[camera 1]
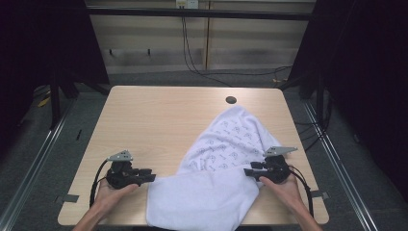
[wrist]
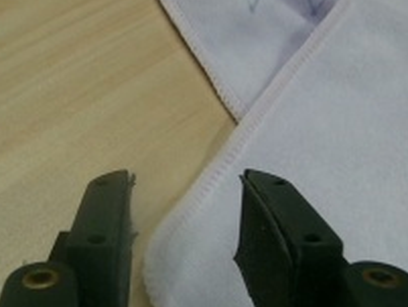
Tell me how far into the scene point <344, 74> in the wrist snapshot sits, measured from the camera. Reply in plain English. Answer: Point <344, 74> in the wrist snapshot appears at a camera distance of 22.7 cm.
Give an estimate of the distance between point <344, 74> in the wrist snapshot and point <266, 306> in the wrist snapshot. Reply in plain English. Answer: A string stretched from point <344, 74> in the wrist snapshot to point <266, 306> in the wrist snapshot would measure 16.9 cm.
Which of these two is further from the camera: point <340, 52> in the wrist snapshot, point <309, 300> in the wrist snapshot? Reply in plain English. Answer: When point <340, 52> in the wrist snapshot and point <309, 300> in the wrist snapshot are compared by camera distance, the farther is point <340, 52> in the wrist snapshot.
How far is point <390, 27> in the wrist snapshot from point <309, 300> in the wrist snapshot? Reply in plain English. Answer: Measured point to point, point <390, 27> in the wrist snapshot and point <309, 300> in the wrist snapshot are 24.4 cm apart.
